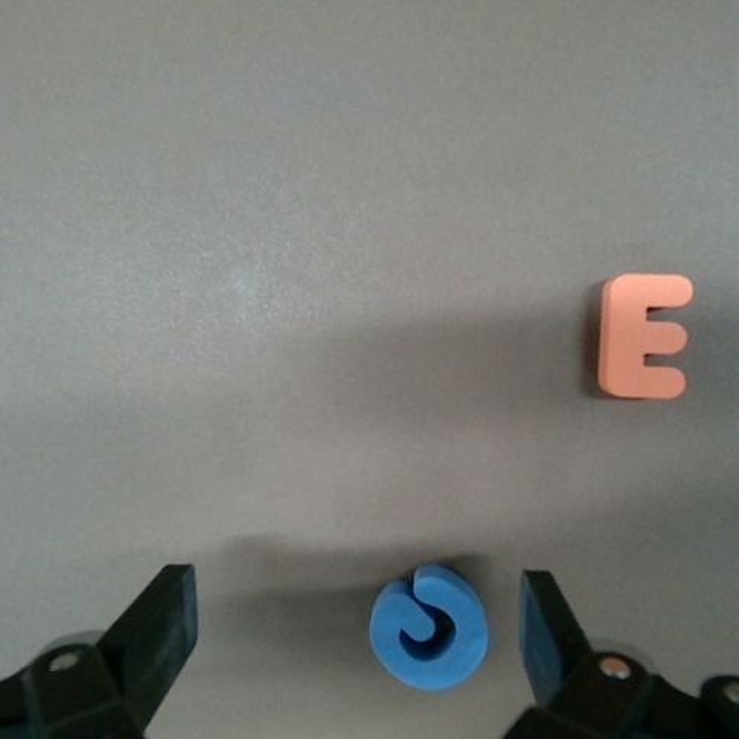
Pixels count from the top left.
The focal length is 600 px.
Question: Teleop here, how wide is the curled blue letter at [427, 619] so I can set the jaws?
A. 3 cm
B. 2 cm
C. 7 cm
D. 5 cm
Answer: A

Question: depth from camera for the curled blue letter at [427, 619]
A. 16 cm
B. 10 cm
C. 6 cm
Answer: A

